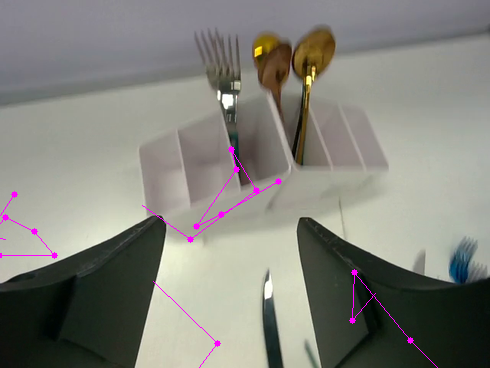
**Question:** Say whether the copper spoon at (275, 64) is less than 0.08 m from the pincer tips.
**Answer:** no

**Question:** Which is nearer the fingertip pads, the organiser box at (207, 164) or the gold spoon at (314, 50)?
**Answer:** gold spoon

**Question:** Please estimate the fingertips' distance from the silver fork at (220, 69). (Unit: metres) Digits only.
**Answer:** 0.195

